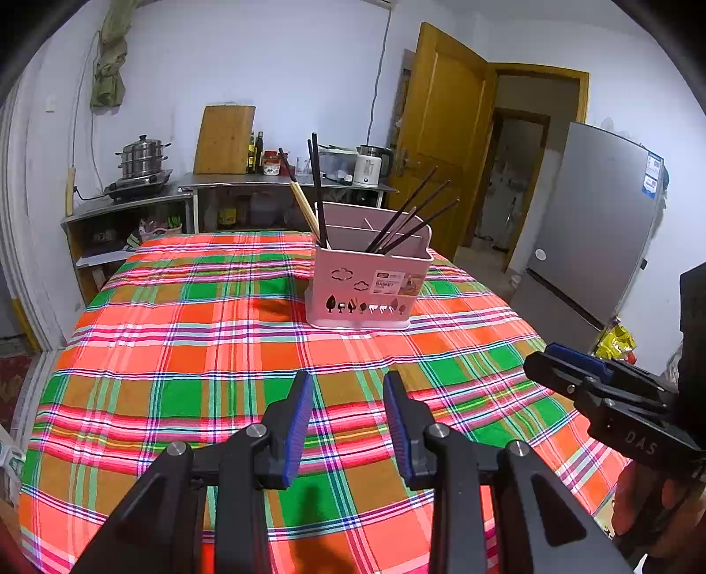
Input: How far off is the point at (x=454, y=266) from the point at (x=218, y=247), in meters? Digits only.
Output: 0.526
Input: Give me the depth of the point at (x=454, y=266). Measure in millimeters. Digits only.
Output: 590
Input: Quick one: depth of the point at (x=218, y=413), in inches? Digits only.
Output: 8.6
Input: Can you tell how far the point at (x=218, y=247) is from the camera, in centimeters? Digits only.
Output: 51.6
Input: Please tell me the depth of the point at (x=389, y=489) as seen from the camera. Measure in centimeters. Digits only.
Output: 18.7
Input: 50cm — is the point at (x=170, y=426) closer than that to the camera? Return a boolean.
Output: true
